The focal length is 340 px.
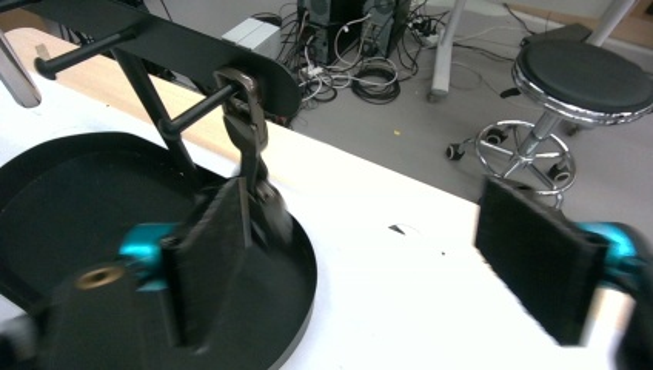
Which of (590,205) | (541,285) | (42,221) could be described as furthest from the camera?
(590,205)

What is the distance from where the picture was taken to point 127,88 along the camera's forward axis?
427 mm

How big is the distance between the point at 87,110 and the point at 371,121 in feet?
3.468

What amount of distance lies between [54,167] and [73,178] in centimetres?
2.4

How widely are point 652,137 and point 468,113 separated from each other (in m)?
0.713

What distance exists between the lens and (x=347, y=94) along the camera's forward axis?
140.7 centimetres

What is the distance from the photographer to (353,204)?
334 millimetres

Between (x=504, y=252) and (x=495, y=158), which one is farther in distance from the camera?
(x=495, y=158)

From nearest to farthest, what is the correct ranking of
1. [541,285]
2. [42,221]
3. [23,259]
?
1. [541,285]
2. [23,259]
3. [42,221]

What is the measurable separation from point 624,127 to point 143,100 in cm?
175.4

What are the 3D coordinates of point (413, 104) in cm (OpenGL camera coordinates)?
(36.2, 33.3, -138.7)

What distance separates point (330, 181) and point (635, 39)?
7.430 ft

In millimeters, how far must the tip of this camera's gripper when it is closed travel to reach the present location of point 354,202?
226

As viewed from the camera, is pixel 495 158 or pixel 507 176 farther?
pixel 495 158

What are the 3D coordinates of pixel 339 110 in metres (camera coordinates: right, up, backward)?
(0.054, 0.299, -1.349)

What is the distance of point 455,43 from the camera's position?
1.686 meters

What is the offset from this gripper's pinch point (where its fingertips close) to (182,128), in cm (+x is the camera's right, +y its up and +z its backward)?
(-5.8, 2.5, -0.1)

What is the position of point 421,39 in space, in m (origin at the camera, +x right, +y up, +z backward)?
(0.475, 0.726, -1.669)

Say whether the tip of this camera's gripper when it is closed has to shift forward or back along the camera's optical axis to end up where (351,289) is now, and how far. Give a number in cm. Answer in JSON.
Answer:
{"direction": "forward", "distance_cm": 15.6}

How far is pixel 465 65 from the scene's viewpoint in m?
1.571

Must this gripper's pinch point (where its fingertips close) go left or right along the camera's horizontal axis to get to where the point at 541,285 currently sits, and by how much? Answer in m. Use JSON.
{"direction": "right", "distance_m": 0.040}

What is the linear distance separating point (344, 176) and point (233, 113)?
229 millimetres

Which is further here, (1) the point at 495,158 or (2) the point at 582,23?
(2) the point at 582,23

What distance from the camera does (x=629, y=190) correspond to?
3.765 ft

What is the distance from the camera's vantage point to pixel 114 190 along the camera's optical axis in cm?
31.1

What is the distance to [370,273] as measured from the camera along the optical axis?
0.277 metres

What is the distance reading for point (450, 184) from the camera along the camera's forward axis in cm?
113.8
